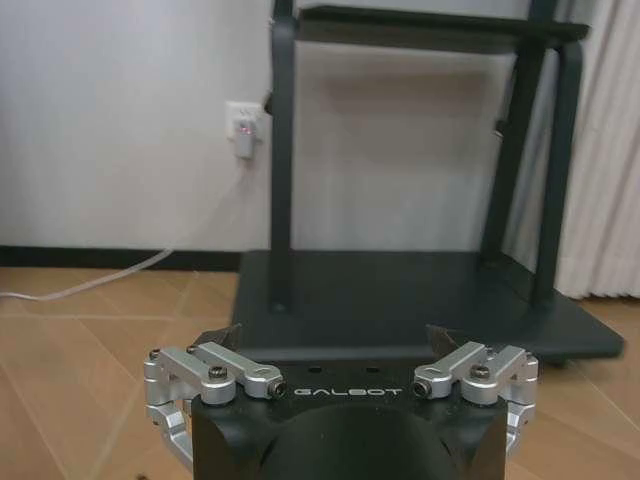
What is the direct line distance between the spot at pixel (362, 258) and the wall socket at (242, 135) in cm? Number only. 40.4
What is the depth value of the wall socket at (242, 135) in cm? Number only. 88.7
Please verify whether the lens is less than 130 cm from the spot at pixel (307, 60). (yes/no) Yes.
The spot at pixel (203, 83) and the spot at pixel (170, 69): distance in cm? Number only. 7.6
